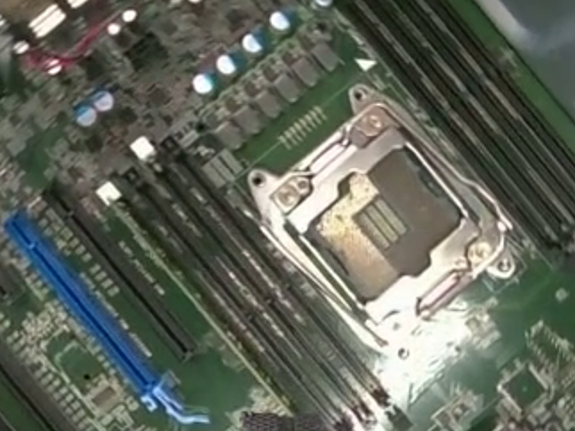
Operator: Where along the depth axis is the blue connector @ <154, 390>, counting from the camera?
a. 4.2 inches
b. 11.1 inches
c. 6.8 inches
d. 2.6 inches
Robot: b
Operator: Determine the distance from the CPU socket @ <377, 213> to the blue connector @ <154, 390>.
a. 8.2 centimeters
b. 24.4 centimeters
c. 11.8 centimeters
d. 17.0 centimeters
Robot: c
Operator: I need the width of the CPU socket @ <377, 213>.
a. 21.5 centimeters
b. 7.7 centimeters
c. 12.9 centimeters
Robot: b
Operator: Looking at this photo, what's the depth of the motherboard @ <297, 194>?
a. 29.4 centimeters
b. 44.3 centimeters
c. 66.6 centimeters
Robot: a
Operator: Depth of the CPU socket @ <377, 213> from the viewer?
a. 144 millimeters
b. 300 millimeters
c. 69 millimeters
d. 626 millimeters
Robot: b
